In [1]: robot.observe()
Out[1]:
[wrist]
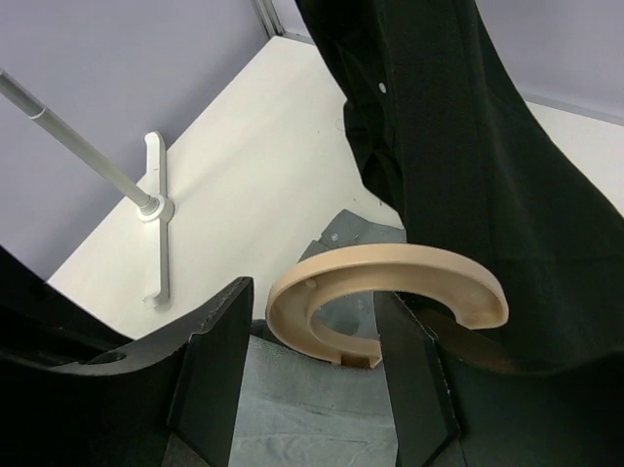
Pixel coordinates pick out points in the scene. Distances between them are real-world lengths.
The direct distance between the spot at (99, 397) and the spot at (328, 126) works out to 66 centimeters.
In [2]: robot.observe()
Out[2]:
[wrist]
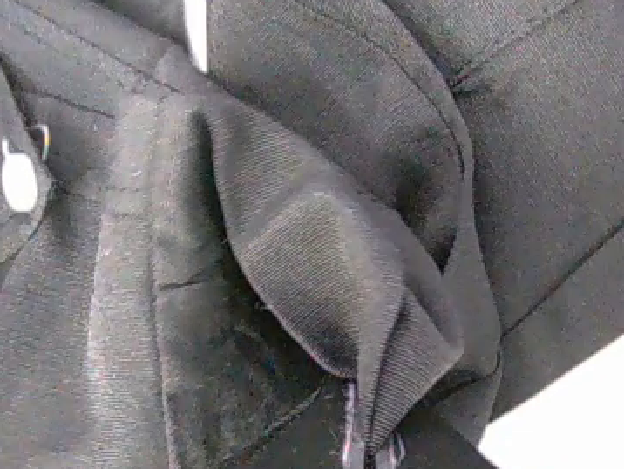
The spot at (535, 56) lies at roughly 14 centimeters from the camera.
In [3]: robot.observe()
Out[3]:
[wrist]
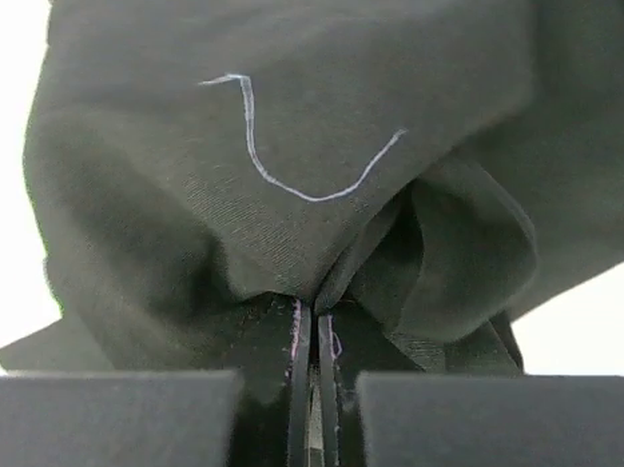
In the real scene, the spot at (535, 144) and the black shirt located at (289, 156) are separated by 16 centimeters, point to point.
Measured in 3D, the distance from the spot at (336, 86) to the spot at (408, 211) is 4 centimeters.
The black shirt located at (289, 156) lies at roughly 13 centimeters from the camera.
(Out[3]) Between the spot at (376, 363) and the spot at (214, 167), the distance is 7 centimeters.
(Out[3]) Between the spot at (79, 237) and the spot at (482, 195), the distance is 12 centimeters.
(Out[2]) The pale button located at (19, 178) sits 18 centimeters from the camera.
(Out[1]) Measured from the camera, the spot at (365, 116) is 52 centimeters away.
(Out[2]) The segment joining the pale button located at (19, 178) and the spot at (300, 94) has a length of 8 centimeters.
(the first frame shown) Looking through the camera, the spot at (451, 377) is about 7 centimeters away.
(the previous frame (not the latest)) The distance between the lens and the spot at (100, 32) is 17 centimeters.
